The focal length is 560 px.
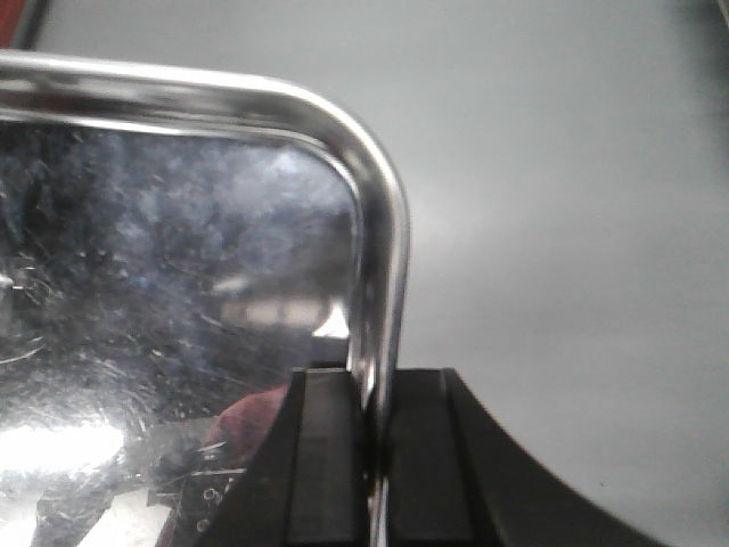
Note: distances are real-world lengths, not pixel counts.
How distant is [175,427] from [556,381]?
100.2 cm

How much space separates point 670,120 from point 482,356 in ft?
2.208

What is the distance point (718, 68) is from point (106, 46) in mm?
1605

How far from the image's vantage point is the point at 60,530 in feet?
0.486

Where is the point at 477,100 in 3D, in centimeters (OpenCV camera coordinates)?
(27.4, -37.1, 134.3)

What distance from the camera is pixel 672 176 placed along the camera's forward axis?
1.180m

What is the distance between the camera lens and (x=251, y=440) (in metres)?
0.152

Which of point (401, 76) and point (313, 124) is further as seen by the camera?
point (401, 76)

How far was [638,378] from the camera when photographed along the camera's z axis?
103.0 cm

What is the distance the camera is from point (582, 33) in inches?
53.95

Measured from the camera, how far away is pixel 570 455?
1.000 metres

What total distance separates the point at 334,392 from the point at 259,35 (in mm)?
1612

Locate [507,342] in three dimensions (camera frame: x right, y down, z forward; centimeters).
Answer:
(28.0, 16.6, 109.2)

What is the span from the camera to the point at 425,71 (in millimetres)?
1407

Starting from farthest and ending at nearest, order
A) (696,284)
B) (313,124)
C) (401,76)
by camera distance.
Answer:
(401,76) > (696,284) > (313,124)

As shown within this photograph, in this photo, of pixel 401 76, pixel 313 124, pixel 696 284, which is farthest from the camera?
pixel 401 76

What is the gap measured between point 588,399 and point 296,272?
101.2 centimetres

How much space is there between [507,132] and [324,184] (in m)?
1.220

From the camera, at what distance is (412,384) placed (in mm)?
109

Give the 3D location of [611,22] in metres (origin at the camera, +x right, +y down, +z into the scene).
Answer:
(0.600, -0.567, 1.370)

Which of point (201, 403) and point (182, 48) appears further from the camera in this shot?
point (182, 48)

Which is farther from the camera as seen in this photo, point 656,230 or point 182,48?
point 182,48

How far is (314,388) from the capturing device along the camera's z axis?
11.3 cm
